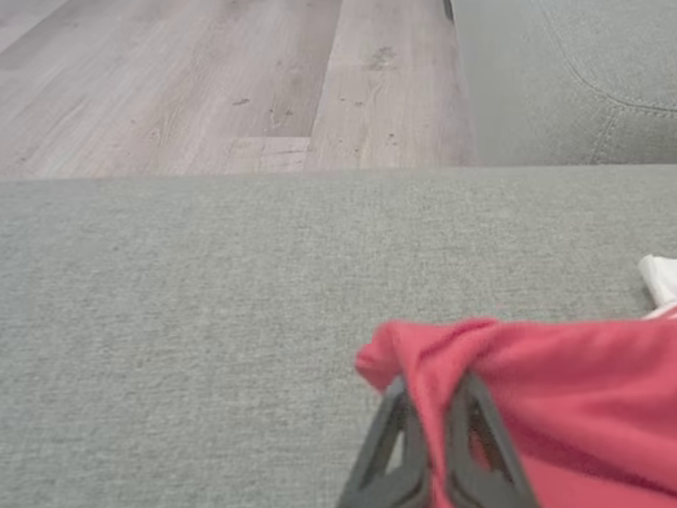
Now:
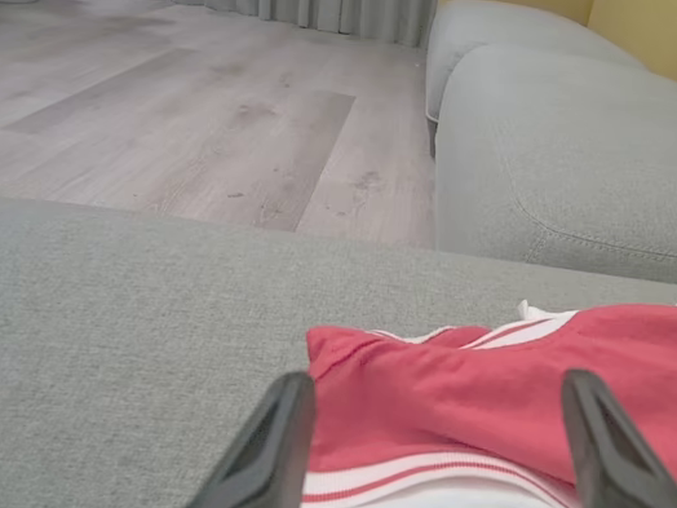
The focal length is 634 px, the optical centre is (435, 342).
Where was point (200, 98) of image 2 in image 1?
out of view
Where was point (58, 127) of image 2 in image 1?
[39, 56]
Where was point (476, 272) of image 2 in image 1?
[557, 202]
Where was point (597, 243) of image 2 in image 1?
out of view
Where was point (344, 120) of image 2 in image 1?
out of view
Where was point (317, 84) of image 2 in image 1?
out of view
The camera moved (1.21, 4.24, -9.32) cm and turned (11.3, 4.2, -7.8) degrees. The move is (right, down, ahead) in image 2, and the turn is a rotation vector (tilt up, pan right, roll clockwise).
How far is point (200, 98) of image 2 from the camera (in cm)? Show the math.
In image 1: out of view, so can't triangulate
Depth ~ 188.1 cm
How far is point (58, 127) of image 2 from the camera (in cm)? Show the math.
In image 1: (39, 56)
Lens distortion: too large to triangulate
Depth ~ 148.6 cm
